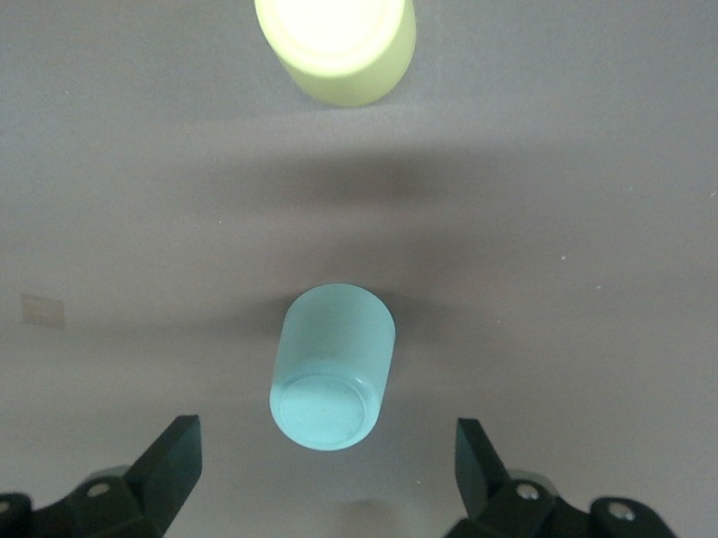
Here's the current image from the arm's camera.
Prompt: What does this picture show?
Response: It shows a robot gripper's view of a pale blue cup and a yellow-green cup on a grey surface.

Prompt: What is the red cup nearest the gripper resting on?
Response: The cup nearest the gripper is pale blue, not red, and it rests on a grey surface.

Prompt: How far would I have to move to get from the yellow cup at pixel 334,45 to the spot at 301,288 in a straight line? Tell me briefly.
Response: Estimated: 16.0 centimeters.

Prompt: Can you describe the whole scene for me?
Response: Two plain cups stand on a smooth grey surface, a pale blue one near the middle and a yellow-green one partly cut off at the top edge. Two black gripper fingers reach in from the bottom corners. Soft shadows fall across the surface, and a small tan rectangle is visible on the left.

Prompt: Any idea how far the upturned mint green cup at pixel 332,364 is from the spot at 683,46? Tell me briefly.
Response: Roughly 25.1 centimeters.

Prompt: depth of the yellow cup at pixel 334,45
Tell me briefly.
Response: Somewhere near 16.5 centimeters.

